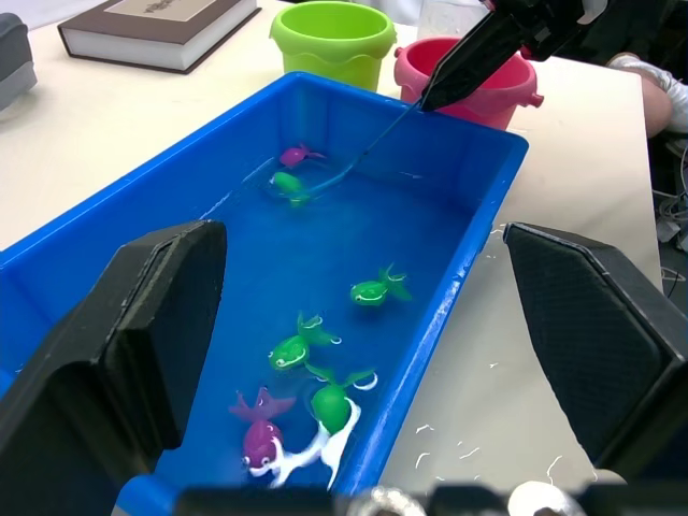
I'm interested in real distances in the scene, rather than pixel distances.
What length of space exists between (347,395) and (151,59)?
1.552 feet

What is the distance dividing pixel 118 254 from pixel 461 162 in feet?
0.88

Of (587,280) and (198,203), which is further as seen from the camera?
(198,203)

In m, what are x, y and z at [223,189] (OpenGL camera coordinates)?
(-0.086, 0.049, -0.311)

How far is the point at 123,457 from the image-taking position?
0.06 m

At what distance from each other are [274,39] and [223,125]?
0.401ft

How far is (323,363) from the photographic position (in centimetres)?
22.2

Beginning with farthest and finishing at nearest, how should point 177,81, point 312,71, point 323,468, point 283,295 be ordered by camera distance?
point 177,81 → point 312,71 → point 283,295 → point 323,468

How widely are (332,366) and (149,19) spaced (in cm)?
51.2

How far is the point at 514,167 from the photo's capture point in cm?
24.1

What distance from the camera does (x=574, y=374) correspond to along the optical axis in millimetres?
73

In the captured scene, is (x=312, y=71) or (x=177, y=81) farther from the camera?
(x=177, y=81)

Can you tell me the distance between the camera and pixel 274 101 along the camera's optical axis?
32.2cm

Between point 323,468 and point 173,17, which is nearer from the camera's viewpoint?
point 323,468

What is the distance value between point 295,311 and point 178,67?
1.284 ft

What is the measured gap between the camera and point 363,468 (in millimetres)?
133

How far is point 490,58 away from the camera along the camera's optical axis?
0.26 metres

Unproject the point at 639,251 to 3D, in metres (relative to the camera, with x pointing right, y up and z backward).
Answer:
(0.233, 0.004, -0.323)

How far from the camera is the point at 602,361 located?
0.07m

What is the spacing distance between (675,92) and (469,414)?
3.107 ft

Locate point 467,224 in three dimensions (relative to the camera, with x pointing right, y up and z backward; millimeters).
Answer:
(93, 23, -309)

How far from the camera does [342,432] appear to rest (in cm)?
19.3

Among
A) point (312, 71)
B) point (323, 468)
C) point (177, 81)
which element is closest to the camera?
point (323, 468)
